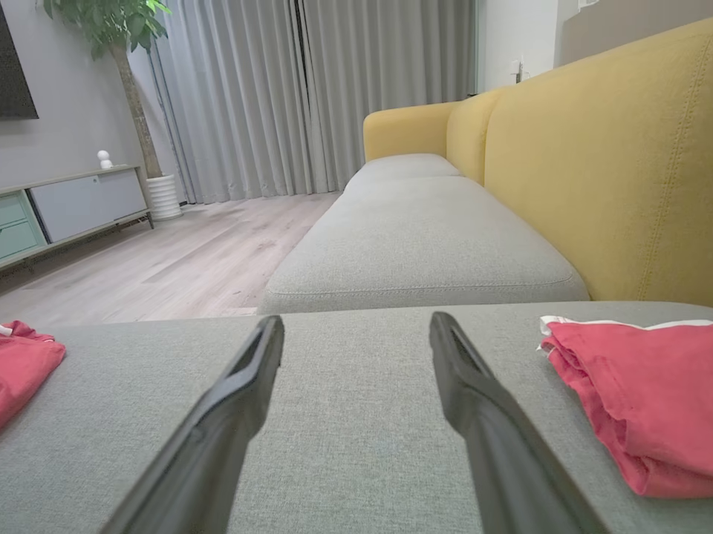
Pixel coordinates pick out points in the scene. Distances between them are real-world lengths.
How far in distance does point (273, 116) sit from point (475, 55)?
5.997 ft

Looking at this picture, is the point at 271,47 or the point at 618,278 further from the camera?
the point at 271,47

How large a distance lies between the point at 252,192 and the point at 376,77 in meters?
1.595

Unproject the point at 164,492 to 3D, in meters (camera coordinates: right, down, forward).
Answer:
(-0.033, 0.039, 0.059)

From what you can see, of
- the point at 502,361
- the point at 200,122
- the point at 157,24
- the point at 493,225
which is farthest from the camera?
the point at 200,122

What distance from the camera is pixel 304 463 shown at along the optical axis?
0.223 metres

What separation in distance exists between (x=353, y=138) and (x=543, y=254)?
312.0cm

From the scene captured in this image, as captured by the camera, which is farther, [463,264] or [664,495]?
[463,264]

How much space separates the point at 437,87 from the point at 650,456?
11.692 feet

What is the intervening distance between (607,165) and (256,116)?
3.477 metres

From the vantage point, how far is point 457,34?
3.144 m

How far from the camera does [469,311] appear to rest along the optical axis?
42.6cm

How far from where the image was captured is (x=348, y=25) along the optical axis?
320.6 cm

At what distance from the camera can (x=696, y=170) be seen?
1.466 ft

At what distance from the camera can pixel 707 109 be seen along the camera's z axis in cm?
42.9

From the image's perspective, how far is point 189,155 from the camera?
371.1 centimetres

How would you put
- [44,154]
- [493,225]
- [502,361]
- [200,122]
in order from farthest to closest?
[200,122], [44,154], [493,225], [502,361]

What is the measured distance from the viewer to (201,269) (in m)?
1.827

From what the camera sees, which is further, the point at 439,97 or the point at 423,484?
the point at 439,97

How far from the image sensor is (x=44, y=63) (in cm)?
242.8

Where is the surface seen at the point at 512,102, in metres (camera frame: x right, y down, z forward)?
(0.480, -0.504, 1.166)

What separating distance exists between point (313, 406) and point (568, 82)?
0.832 meters

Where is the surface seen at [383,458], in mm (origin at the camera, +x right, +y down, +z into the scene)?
(17, 122, 223)
